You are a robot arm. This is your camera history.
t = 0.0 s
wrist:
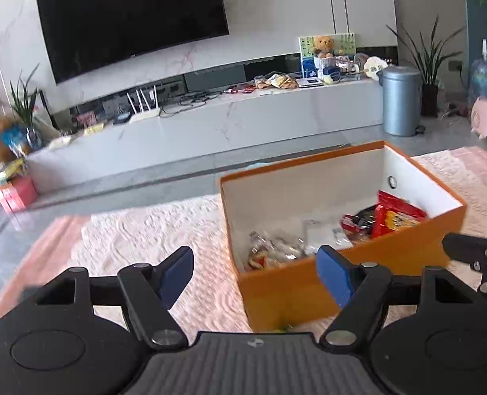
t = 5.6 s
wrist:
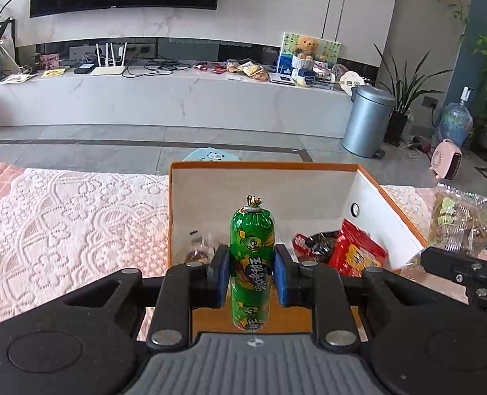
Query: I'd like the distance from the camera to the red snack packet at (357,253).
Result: 34.8 cm.
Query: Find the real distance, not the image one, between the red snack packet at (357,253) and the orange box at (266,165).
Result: 17.1 cm.
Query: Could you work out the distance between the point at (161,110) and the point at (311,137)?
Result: 91.7 cm.
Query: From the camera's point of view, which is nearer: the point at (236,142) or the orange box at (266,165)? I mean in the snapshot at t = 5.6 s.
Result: The orange box at (266,165).
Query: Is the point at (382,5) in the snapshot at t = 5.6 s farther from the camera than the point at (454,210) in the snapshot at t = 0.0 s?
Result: Yes.
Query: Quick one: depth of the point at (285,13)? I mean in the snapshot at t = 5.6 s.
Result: 153.2 cm.
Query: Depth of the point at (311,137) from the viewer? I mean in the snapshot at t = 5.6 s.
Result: 178.1 cm.
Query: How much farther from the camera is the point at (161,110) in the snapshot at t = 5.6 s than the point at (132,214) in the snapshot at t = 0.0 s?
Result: 95.9 cm.
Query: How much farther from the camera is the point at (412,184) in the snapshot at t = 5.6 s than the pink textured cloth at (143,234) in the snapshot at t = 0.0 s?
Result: 95.2 cm.
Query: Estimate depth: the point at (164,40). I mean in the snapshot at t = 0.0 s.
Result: 152.5 cm.
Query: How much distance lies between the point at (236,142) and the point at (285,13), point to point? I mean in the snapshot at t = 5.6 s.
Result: 86.5 cm.
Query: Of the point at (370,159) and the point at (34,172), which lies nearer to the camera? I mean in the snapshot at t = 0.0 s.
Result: The point at (370,159).
